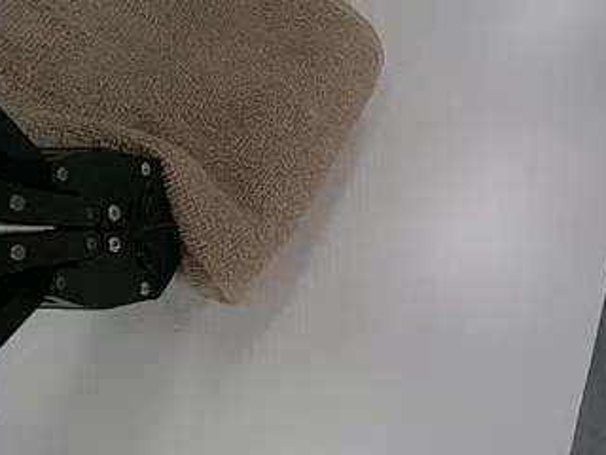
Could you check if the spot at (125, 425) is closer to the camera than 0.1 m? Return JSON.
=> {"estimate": false}
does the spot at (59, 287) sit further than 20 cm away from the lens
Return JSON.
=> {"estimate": false}
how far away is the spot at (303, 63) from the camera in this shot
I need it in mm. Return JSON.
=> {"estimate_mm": 237}
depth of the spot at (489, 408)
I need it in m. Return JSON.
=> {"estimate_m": 0.272}
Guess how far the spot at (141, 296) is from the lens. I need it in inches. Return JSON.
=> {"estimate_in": 6.6}
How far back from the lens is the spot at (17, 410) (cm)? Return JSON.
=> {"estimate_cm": 18.5}
